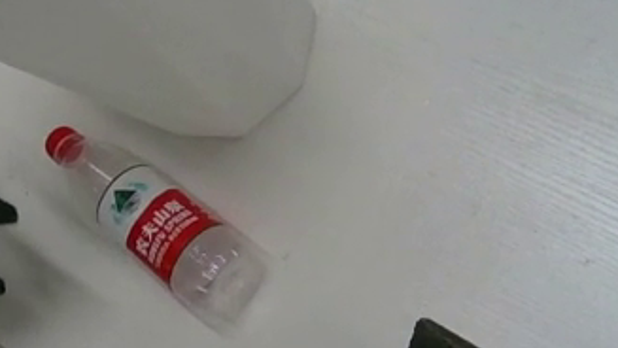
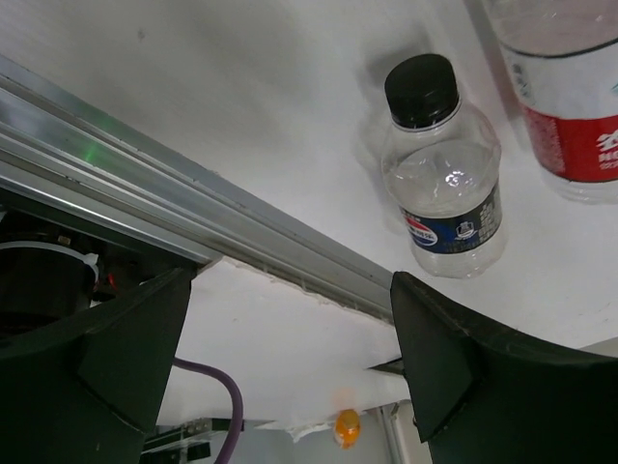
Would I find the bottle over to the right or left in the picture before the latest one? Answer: Left.
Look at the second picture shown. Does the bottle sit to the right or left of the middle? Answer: Right.
